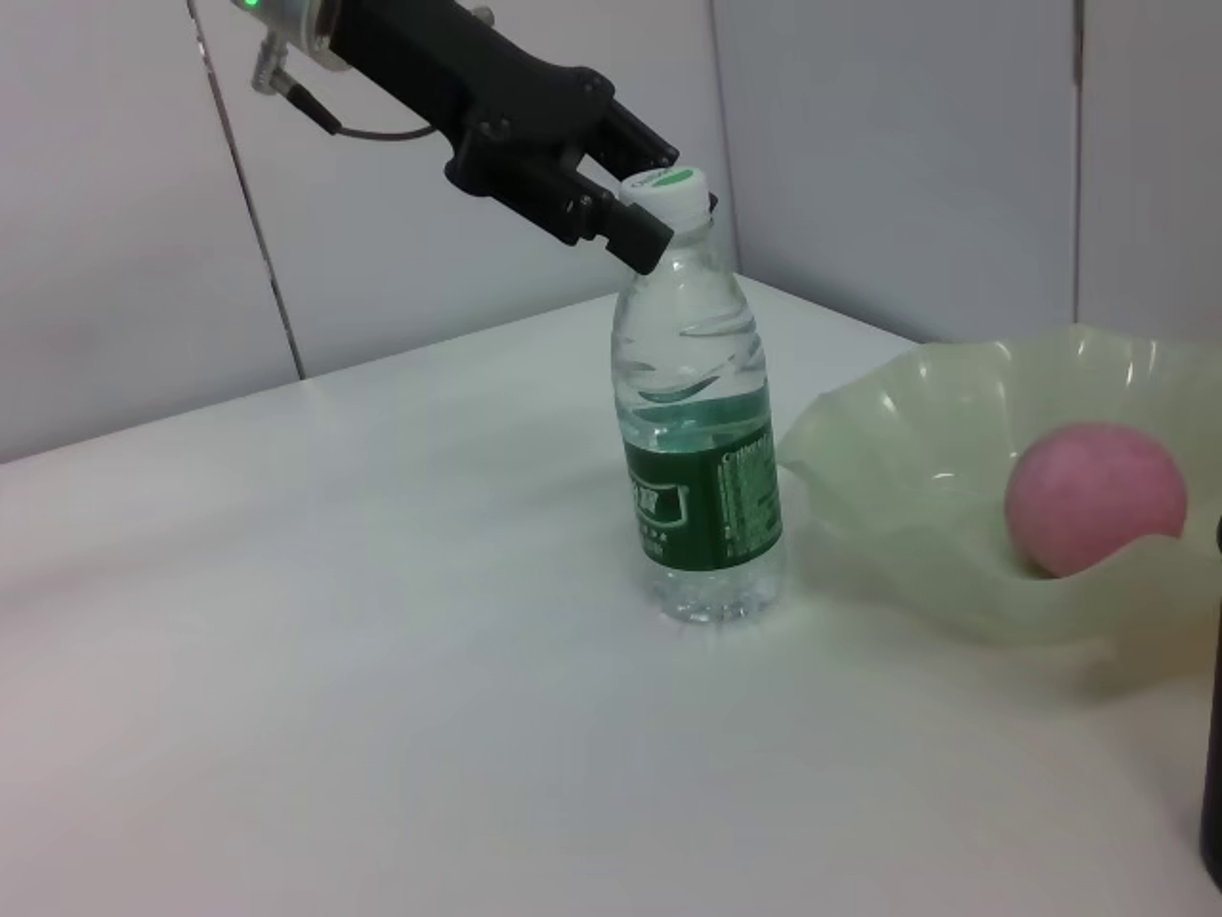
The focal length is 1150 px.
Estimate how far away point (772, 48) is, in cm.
80.4
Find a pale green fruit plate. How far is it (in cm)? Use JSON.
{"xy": [905, 453], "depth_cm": 53.9}
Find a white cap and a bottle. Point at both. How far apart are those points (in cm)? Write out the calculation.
White cap: at (673, 191), depth ≈ 40.8 cm
Bottle: at (690, 371), depth ≈ 42.9 cm
Offset across the image ≈ 6.2 cm
Depth offset = 42.9 - 40.8 = 2.1 cm
Straight-line distance = sqrt(offset across the image^2 + depth offset^2) = sqrt(6.2^2 + 2.1^2) = 6.5 cm
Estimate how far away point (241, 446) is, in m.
0.739
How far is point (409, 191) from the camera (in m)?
0.841
